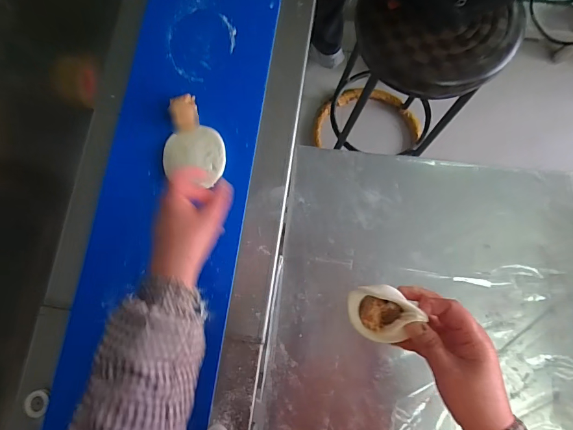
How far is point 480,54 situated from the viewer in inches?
30.32

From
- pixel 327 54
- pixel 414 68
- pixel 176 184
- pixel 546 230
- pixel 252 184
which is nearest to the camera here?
pixel 176 184

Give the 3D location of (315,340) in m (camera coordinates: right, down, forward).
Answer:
(0.037, 0.168, 0.495)

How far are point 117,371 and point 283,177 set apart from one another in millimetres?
314

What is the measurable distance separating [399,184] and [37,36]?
750mm

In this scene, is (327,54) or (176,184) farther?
(327,54)

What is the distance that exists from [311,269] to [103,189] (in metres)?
0.31

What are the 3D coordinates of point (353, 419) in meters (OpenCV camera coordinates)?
(0.084, 0.261, 0.475)

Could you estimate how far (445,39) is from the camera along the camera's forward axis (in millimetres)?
768

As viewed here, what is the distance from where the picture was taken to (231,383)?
452 mm

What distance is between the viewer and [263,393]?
0.48 meters

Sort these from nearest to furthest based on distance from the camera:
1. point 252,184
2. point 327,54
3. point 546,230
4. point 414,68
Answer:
point 252,184
point 546,230
point 414,68
point 327,54

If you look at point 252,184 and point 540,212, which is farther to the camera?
point 540,212

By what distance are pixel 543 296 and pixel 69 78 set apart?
3.321ft

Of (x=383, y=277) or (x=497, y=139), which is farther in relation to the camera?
(x=497, y=139)

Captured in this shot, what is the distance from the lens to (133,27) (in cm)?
53.7

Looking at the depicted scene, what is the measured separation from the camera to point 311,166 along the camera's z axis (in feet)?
1.78

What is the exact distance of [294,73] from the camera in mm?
538

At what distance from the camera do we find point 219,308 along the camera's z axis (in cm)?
45.8

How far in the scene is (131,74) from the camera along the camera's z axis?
0.52m

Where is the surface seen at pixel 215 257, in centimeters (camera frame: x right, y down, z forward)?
(-9.4, 5.5, 46.8)

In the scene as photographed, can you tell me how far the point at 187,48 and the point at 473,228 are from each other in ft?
1.60

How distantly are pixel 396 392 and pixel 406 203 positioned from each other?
0.826 ft
